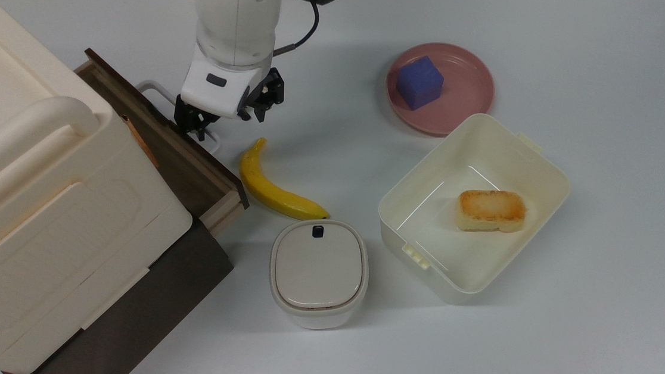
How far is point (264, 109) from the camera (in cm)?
78.1
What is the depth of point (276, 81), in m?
0.732
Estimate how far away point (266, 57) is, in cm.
60.7
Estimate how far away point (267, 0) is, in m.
0.515
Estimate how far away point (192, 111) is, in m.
0.688
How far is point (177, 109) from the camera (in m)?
0.709
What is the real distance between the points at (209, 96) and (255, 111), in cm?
21.9
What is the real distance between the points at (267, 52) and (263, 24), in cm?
6.3
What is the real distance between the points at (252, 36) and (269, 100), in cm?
23.1
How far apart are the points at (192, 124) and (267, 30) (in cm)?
23.6
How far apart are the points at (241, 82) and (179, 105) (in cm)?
14.1
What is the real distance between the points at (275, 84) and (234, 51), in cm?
16.2
